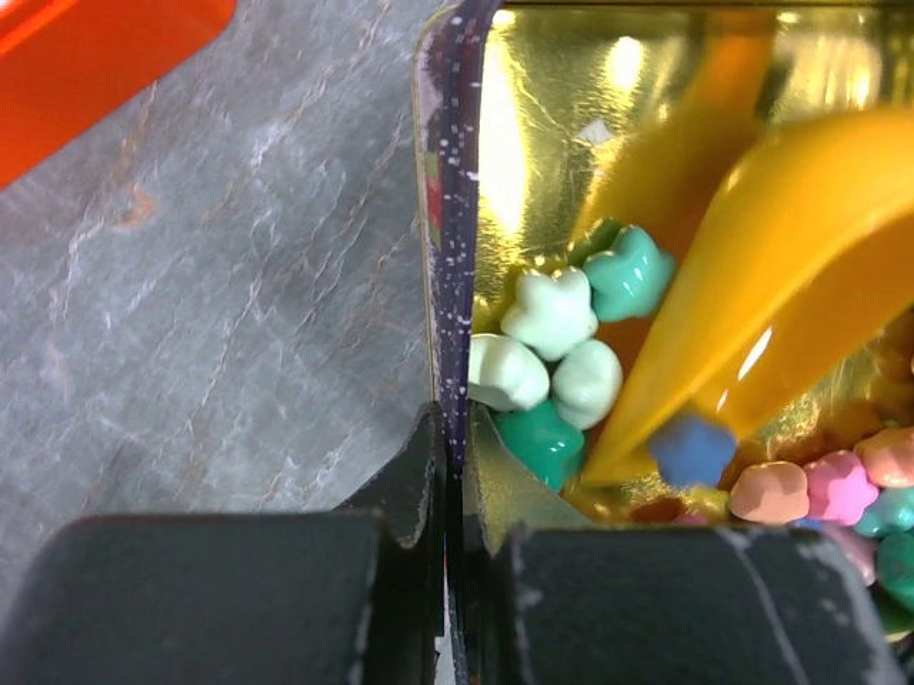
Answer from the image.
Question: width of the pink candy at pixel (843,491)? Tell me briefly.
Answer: Roughly 0.022 meters.

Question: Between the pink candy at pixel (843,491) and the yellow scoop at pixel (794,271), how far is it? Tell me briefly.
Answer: About 0.085 meters.

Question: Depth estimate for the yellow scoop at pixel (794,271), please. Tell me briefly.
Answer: The depth is 0.149 meters.

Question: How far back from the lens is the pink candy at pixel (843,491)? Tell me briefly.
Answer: 0.183 meters.

